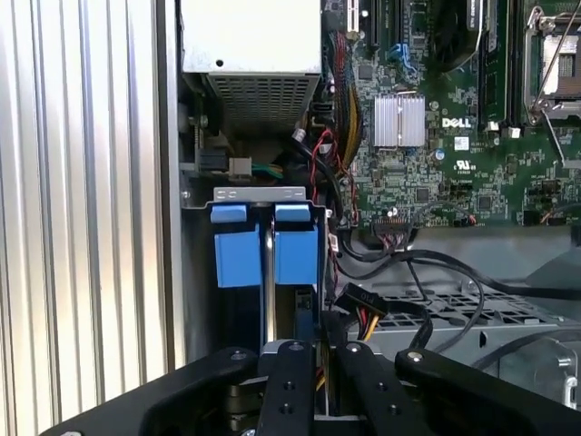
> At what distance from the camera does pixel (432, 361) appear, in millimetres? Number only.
108
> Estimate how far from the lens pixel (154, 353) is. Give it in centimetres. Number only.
33.5
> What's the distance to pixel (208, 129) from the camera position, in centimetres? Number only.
19.7
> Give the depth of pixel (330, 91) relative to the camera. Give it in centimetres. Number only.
29.9
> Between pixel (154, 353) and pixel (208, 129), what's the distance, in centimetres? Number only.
23.8
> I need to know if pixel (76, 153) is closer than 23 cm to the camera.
No
